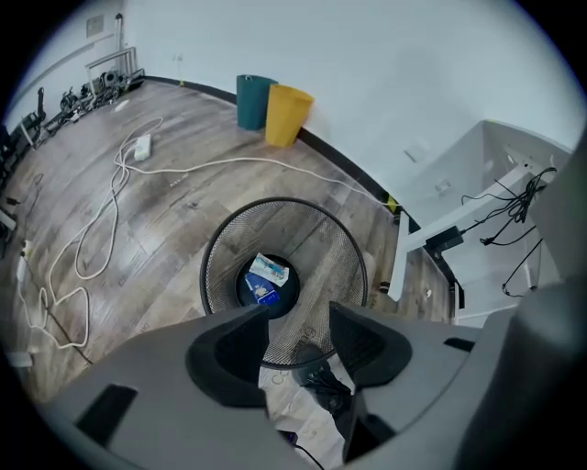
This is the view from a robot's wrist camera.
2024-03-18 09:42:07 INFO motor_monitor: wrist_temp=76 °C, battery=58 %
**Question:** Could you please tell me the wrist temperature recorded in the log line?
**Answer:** 76 °C

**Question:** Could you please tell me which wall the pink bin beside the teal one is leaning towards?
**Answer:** The bin beside the teal one is actually yellow, not pink, and it stands by the back wall.

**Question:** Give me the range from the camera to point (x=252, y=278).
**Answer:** Point (x=252, y=278) lies at roughly 41.3 cm from the camera.

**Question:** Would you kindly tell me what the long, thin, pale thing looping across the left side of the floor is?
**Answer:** A white cable

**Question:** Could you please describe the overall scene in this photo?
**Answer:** The camera looks down past a gripper's jaws at a room with a wood-look floor and pale walls. A round mesh bin with a couple of small packets inside stands in the middle, and two more bins are against the wall. Cables run across the floor and hang beneath a desk on the right.

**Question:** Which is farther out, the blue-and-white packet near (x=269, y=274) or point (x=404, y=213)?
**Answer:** Of the two, the blue-and-white packet near (x=269, y=274) and point (x=404, y=213), the farther is point (x=404, y=213).

